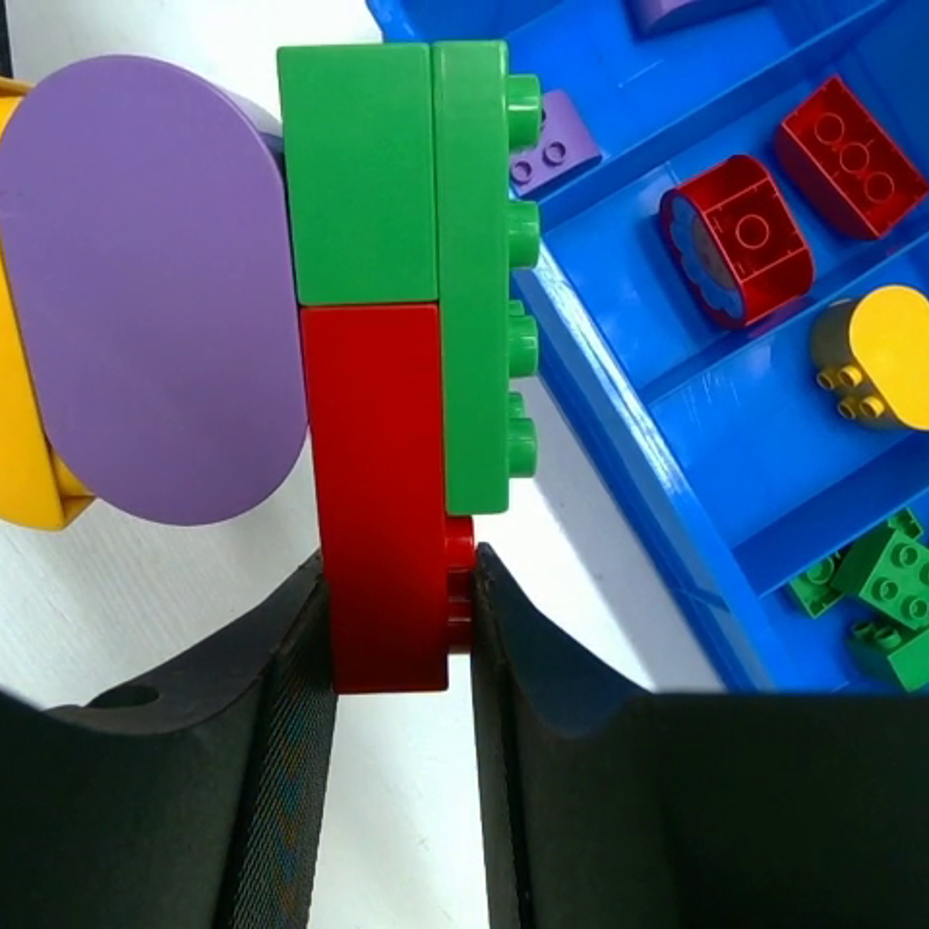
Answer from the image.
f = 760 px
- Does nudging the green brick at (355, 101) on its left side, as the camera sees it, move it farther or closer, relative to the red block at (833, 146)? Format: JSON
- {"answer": "closer"}
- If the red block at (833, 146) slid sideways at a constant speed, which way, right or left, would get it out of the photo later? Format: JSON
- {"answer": "left"}
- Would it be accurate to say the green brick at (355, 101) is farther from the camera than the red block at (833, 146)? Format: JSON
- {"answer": "no"}
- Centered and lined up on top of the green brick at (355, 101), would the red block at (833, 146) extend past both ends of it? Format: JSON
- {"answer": "yes"}
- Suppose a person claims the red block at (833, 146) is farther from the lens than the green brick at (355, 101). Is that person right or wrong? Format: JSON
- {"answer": "right"}
